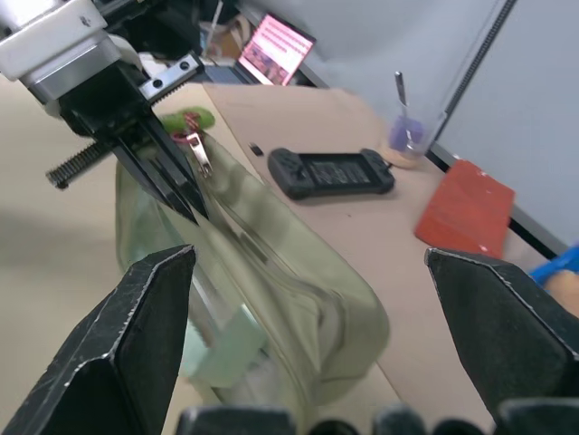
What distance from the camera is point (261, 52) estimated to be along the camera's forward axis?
1162mm

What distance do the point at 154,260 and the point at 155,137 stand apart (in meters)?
0.154

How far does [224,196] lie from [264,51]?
1056mm

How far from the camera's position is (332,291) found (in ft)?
0.640

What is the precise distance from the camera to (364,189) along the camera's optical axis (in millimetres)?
557

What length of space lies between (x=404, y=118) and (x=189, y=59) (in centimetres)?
51.6

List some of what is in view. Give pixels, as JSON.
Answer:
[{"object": "green plush keychain", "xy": [186, 119]}]

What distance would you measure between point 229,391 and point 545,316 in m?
0.198

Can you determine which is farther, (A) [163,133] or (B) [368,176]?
(B) [368,176]

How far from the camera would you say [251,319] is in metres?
0.187

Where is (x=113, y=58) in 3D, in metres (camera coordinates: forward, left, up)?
(0.171, 0.083, 0.077)

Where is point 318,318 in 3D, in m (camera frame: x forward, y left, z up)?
(0.178, -0.016, -0.050)

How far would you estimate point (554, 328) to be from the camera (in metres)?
0.059

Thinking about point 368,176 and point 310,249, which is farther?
point 368,176

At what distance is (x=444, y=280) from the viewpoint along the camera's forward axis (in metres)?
0.094

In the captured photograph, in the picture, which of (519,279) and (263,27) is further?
(263,27)

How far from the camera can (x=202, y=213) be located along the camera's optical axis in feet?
0.704

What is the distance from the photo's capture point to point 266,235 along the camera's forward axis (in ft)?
0.753
